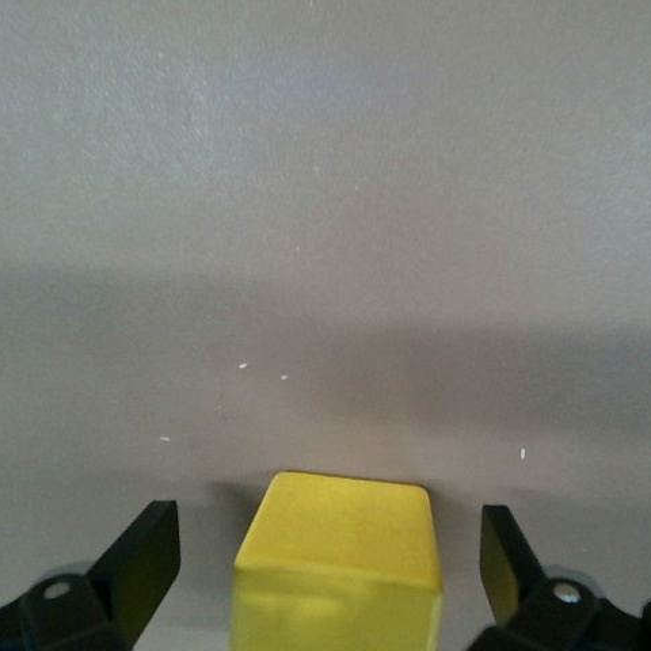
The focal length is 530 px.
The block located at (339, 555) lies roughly 4 centimetres from the fingertips.
